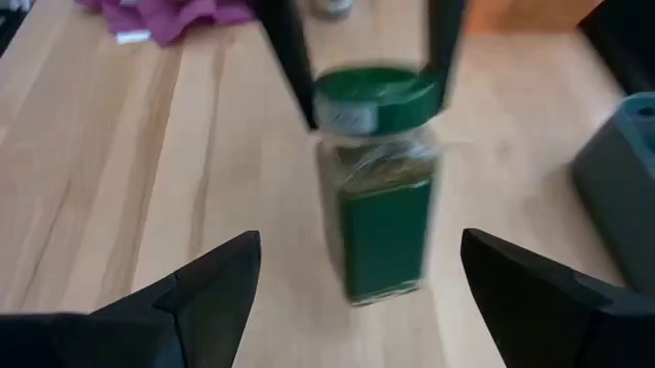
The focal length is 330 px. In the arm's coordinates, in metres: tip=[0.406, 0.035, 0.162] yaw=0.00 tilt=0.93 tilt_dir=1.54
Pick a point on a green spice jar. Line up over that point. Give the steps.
Green spice jar: at (378, 184)
Where the gripper would land: (350, 273)
Error right in the image ≈ 0.006 m
Error up in the image ≈ 0.020 m
Image right, in the arm's axes = (cos(yaw), sin(yaw)) = (cos(0.00), sin(0.00)) = (1.000, 0.000)
Image up, in the arm's axes = (-sin(yaw), cos(yaw)) = (0.000, 1.000)
Move = error right × image right + error up × image up = 0.006 × (1.000, 0.000) + 0.020 × (0.000, 1.000) = (0.006, 0.020) m
Target = tip + move = (0.406, 0.035) + (0.006, 0.020) = (0.412, 0.055) m
Distance to move = √(0.006² + 0.020²) = 0.021 m
Lined up before moving (within 0.02 m)? 0.021 ≥ 0.02, so no
